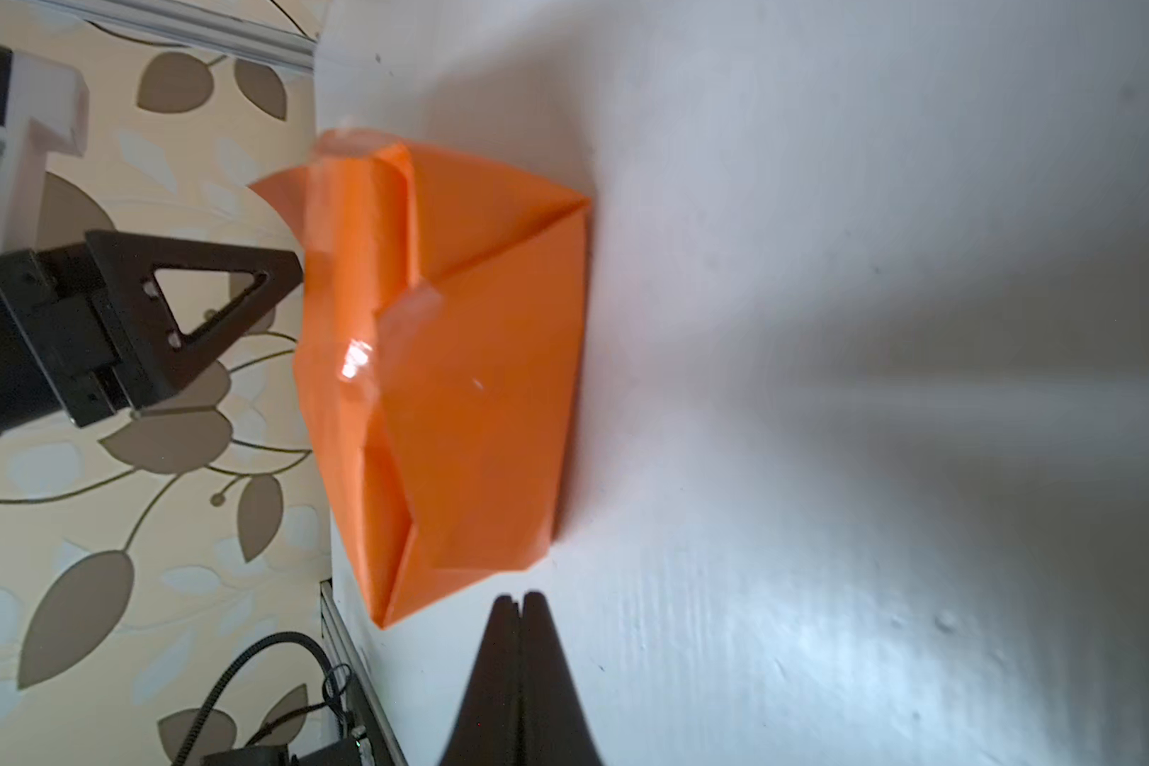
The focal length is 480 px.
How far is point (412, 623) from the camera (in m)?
0.352
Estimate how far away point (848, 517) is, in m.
0.104
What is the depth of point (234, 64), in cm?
66.8
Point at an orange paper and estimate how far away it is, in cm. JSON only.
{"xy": [445, 242], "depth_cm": 13.2}
